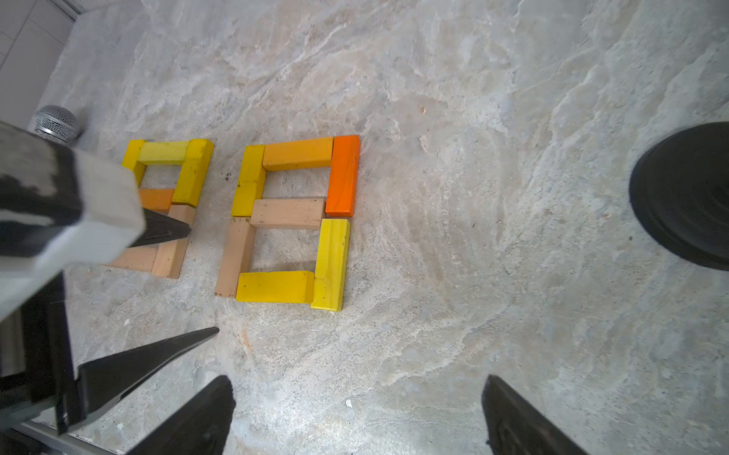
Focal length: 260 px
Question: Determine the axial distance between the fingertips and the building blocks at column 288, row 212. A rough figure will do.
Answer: About 21 cm.

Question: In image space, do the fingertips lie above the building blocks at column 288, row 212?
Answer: No.

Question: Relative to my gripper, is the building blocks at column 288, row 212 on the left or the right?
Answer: Left.

